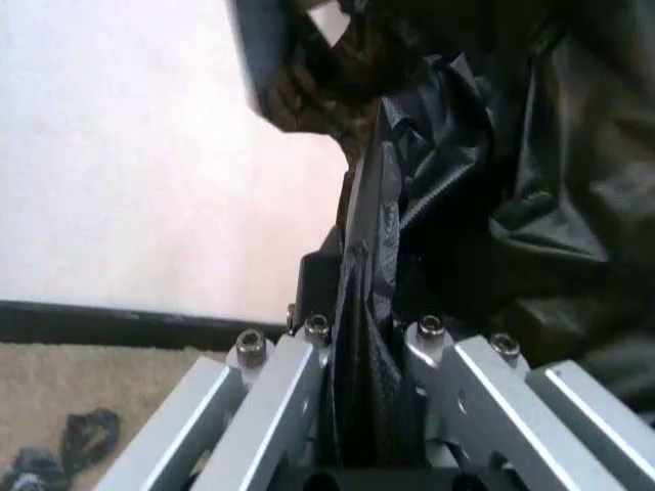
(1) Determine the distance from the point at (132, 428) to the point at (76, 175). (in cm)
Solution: 24.7 cm
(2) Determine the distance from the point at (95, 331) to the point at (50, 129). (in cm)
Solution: 22.5 cm
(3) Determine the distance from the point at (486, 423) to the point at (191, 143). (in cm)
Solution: 39.0 cm
